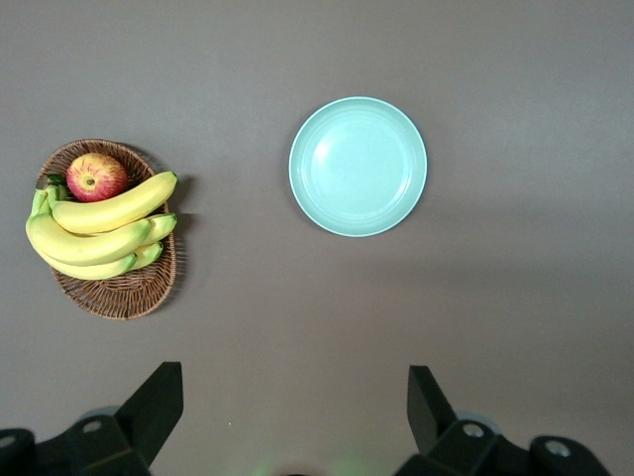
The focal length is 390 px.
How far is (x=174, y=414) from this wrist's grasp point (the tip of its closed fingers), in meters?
0.049

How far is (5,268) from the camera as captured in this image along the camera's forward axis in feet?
2.073

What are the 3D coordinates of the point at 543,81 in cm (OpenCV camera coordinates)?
(31.7, -22.8, 54.1)

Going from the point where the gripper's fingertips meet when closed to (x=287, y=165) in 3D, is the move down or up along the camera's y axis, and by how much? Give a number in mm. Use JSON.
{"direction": "up", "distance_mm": 178}

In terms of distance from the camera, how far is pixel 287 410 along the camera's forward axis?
0.667 meters

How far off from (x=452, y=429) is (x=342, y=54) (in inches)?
21.29

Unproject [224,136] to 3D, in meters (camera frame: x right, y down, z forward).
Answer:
(-0.143, -0.158, 0.573)

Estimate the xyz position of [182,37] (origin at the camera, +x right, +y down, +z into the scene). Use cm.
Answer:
(-19.7, -29.4, 54.7)

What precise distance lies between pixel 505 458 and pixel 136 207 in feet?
1.732

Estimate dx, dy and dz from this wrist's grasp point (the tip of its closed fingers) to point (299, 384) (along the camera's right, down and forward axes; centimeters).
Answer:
(-2.5, 18.0, 49.1)

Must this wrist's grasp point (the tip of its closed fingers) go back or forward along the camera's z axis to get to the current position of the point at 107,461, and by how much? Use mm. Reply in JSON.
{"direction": "back", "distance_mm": 78}

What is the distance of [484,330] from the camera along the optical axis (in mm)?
622

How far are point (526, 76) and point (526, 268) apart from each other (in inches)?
11.14

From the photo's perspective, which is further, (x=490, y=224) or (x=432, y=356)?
(x=432, y=356)

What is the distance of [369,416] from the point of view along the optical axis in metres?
0.662

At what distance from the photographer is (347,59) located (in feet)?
1.788

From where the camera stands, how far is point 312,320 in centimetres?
63.0

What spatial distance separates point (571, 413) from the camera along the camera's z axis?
644 millimetres

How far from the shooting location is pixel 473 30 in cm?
53.1

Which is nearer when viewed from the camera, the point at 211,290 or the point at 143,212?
the point at 143,212

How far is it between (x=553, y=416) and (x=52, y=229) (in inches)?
32.86

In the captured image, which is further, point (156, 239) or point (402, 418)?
point (402, 418)

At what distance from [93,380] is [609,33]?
0.968m

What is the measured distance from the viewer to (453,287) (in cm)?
60.9

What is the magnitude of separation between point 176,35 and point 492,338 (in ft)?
2.201
